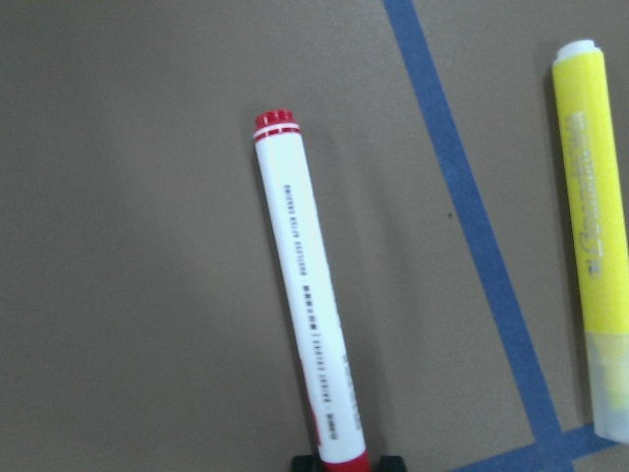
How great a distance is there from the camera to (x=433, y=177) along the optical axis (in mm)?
163

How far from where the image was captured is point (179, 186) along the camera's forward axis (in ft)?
0.531

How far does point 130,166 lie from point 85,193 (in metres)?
0.018

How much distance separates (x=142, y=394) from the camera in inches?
6.25

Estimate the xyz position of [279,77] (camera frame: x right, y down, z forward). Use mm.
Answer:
(-13, -58, 164)

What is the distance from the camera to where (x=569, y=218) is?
0.163m

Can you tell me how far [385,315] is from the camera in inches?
6.34

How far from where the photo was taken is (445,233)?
0.162m

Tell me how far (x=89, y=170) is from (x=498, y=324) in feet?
0.507

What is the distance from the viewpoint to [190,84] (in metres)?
0.163

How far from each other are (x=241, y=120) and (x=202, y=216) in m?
0.037

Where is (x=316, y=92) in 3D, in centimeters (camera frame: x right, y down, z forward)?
(0.1, -5.2, 16.4)

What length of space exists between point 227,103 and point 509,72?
10.2 cm

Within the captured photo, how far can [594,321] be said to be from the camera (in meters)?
0.154

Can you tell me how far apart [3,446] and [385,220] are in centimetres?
15.5

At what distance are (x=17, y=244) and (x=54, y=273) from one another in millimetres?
17

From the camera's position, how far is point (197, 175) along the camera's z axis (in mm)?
162

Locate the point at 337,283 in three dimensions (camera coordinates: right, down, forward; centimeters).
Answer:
(0.8, 1.6, 16.1)
